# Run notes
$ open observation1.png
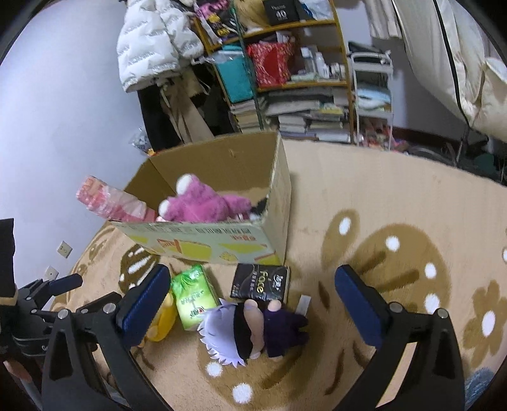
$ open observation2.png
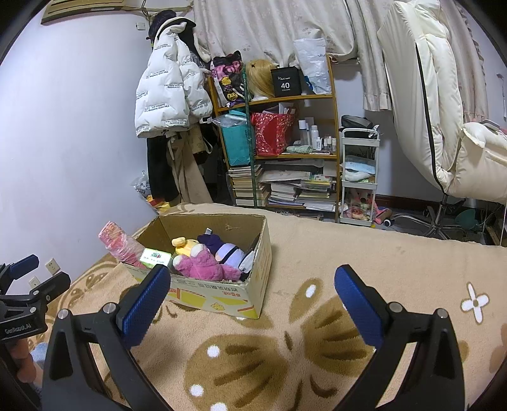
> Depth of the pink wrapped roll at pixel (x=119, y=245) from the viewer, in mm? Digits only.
279
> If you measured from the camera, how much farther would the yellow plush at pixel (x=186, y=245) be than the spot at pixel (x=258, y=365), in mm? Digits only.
129
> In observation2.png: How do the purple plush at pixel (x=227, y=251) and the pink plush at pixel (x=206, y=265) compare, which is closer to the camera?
pink plush
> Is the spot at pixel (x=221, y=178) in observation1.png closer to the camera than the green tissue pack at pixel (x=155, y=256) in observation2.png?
nope
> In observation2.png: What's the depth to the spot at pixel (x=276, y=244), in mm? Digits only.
448
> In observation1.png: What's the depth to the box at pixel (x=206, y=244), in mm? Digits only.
220
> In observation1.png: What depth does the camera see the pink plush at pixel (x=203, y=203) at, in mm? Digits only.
189
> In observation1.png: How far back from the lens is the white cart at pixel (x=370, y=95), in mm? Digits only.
680
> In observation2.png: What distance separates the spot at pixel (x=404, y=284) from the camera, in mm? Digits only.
266
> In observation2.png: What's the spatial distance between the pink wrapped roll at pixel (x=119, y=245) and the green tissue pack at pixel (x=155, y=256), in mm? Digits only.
86
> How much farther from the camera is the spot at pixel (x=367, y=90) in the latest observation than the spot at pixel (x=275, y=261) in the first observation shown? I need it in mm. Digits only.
552
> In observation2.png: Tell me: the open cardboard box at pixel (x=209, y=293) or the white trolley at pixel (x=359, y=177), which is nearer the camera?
open cardboard box
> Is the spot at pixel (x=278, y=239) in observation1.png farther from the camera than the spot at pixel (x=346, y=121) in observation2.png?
nope
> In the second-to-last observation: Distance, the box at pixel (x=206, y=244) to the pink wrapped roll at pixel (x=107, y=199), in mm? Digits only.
163
